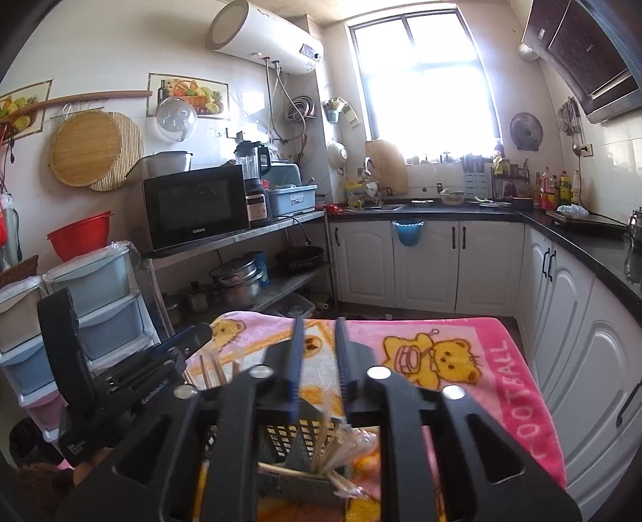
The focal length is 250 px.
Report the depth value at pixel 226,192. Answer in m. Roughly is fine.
Its depth is about 0.86 metres.

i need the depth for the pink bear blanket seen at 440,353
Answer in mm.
That's 446 millimetres.

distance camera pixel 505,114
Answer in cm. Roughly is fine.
It's roughly 118 centimetres from the lens.

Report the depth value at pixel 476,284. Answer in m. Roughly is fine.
The camera is 1.25 metres from pixel 476,284.

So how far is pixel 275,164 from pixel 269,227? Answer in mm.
Best guess: 547 millimetres.

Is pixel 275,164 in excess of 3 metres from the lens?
no

